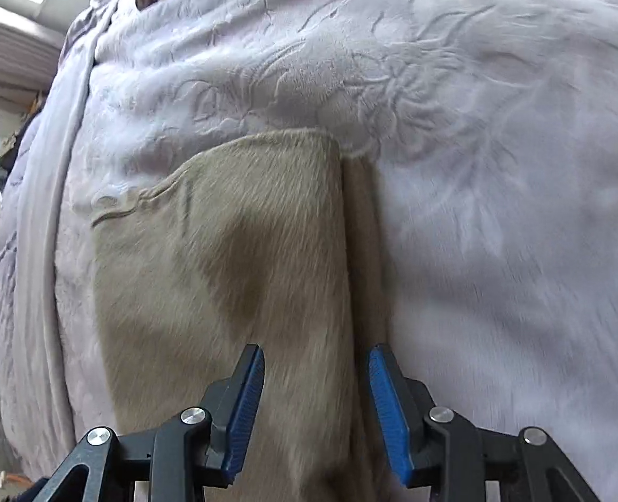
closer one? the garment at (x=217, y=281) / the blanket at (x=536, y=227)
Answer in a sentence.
From the camera's viewpoint, the closer of the garment at (x=217, y=281) and the blanket at (x=536, y=227) is the blanket.
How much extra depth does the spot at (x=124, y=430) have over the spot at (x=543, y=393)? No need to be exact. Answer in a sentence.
Compared with the spot at (x=543, y=393), the spot at (x=124, y=430) is farther from the lens by 9 cm.
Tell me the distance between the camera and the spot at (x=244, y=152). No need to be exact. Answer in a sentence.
Looking through the camera, the spot at (x=244, y=152) is about 17 cm away.
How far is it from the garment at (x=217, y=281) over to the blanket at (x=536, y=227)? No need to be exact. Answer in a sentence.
The distance of the garment at (x=217, y=281) from the blanket at (x=536, y=227) is about 16 cm.
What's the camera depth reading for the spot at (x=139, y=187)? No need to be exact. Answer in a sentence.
The spot at (x=139, y=187) has a depth from the camera of 29 cm.
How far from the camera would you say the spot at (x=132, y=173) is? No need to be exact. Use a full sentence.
The camera's distance to the spot at (x=132, y=173) comes out to 29 cm.
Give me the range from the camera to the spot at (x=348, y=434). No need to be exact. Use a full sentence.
The camera's distance to the spot at (x=348, y=434) comes out to 13 cm.
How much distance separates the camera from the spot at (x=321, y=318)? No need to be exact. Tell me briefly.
The spot at (x=321, y=318) is at a depth of 14 cm.
